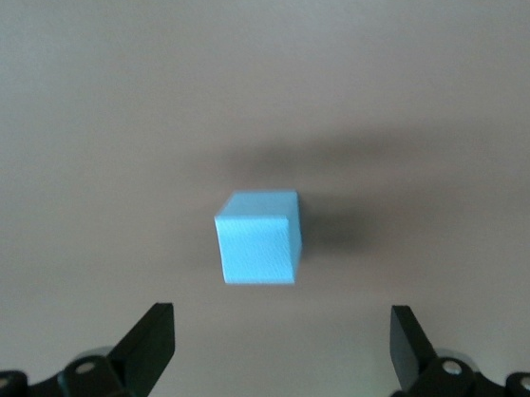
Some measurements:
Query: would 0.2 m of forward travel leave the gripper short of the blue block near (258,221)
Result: No
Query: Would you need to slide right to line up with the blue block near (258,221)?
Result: No
